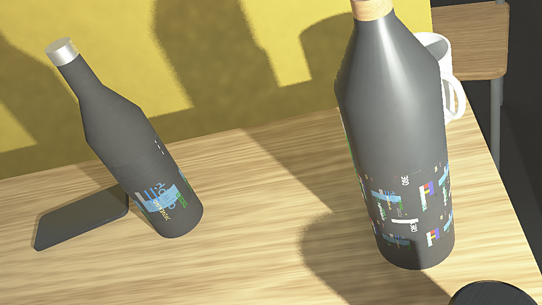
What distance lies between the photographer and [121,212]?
0.728m

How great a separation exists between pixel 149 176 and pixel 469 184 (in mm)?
397

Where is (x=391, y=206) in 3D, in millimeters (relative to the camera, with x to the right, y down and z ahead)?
(115, 51, 446)

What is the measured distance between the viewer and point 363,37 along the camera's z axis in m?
0.354

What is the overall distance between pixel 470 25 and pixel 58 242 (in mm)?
1434

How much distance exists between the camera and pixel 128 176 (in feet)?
1.896

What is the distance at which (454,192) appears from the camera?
1.871 feet

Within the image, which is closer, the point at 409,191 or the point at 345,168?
the point at 409,191

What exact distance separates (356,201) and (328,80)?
0.522 meters

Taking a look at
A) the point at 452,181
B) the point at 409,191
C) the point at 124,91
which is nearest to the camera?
the point at 409,191

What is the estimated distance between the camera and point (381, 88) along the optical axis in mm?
359

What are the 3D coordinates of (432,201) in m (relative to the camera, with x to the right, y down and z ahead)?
(0.154, 0.047, 0.442)

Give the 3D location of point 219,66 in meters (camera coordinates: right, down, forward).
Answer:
(-0.117, -0.197, 1.065)

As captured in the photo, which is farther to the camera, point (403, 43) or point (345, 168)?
point (345, 168)

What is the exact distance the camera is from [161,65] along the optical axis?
1070 millimetres

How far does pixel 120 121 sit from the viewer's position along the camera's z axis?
0.540 metres

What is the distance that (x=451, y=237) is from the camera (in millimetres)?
504

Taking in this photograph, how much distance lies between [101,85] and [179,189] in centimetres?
17.3

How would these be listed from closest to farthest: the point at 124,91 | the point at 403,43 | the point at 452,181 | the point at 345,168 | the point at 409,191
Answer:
the point at 403,43 → the point at 409,191 → the point at 452,181 → the point at 345,168 → the point at 124,91

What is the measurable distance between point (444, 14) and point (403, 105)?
1.486 meters

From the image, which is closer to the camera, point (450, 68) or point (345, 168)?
point (450, 68)

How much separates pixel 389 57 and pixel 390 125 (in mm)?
55

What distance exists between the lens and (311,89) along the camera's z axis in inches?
43.20
